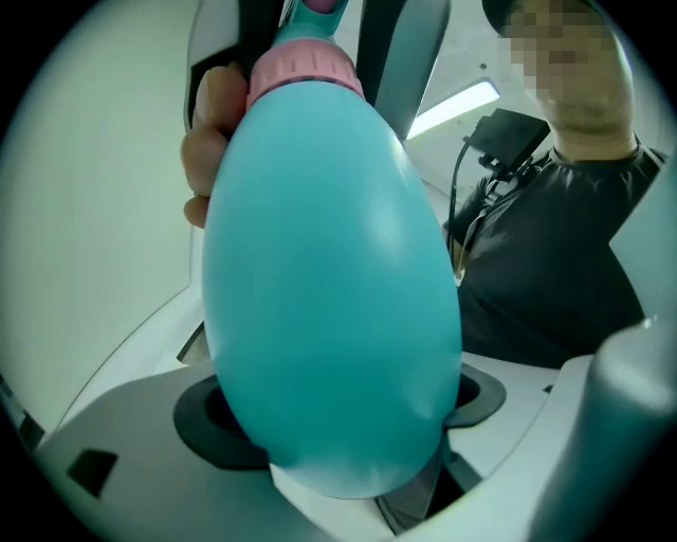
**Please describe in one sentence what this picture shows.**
A fisheye view shows a turquoise spray bottle with a pink collar held upright in front of the camera, with a person in a dark top and cap, whose face is pixelated, standing behind it on the right.

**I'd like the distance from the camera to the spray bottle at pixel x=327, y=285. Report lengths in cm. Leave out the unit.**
7.8

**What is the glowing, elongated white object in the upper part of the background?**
It is a ceiling light.

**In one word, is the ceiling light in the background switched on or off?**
On

